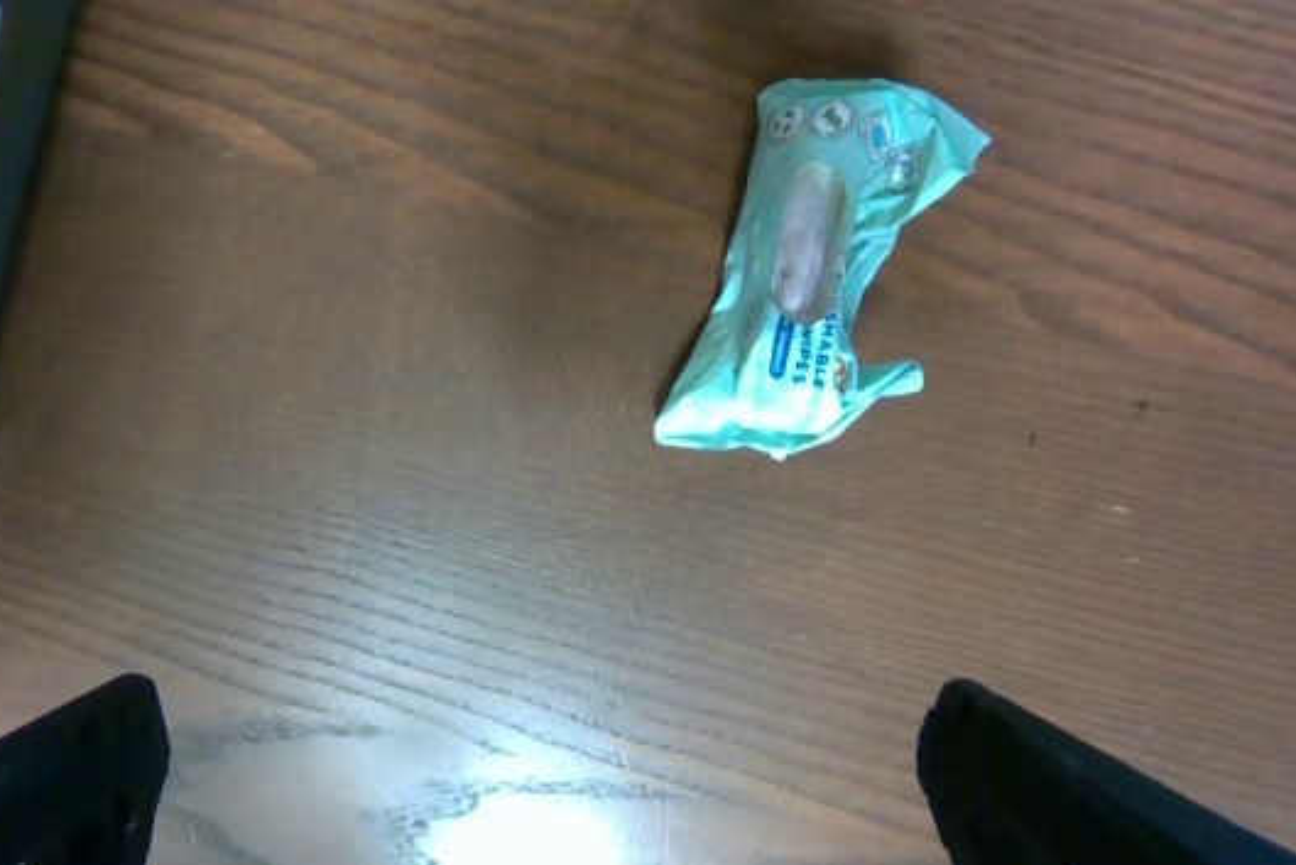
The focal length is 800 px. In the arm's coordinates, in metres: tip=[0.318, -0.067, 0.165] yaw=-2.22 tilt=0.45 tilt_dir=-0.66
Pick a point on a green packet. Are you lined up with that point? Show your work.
Green packet: at (866, 148)
Where the gripper would land: (530, 538)
Error right in the picture ≈ 0.093 m
Error up in the picture ≈ 0.117 m
Picture right, in the arm's axes = (cos(yaw), sin(yaw)) = (cos(-2.22), sin(-2.22)) = (-0.605, -0.797)
Picture up, in the arm's axes = (-sin(yaw), cos(yaw)) = (0.797, -0.605)
Move = error right · picture right + error up · picture up = 0.093 · (-0.605, -0.797) + 0.117 · (0.797, -0.605) = (0.037, -0.145) m
Target = tip + move = (0.318, -0.067) + (0.037, -0.145) = (0.355, -0.212) m
Length of the move = √(0.037² + (-0.145)²) = 0.150 m
Lined up (within 0.02 m)? 0.150 ≥ 0.02, so no
